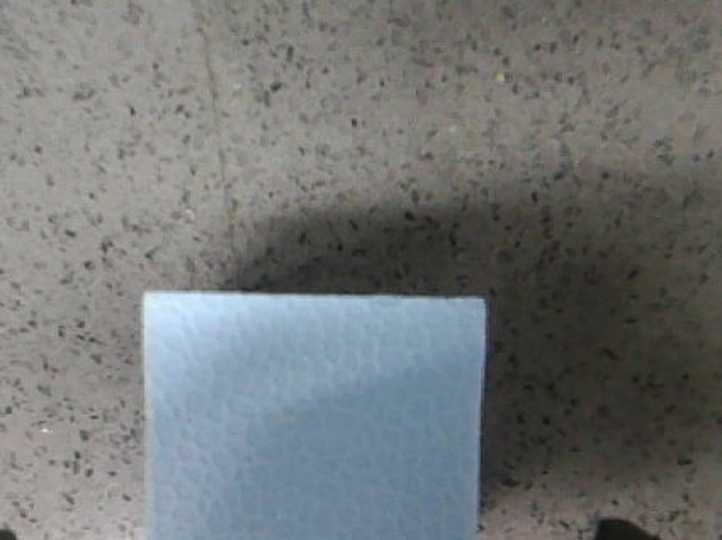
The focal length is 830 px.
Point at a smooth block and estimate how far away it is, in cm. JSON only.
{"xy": [316, 418], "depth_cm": 14.7}
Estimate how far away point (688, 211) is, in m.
0.200
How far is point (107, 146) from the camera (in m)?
0.207
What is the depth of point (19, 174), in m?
0.209
